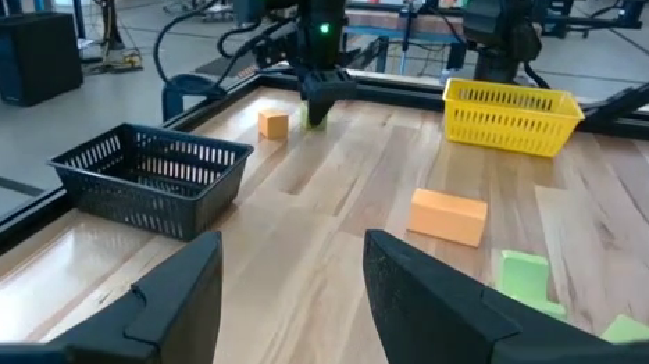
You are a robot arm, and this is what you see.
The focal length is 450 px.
Of the two, the green block located at (627, 331) and the orange block located at (448, 217), the one nearest the camera is the green block.
The width across the orange block located at (448, 217) works out to 3.8 cm.
The small yellow-green cuboid block located at (523, 279) appears at a camera distance of 31.5 cm.
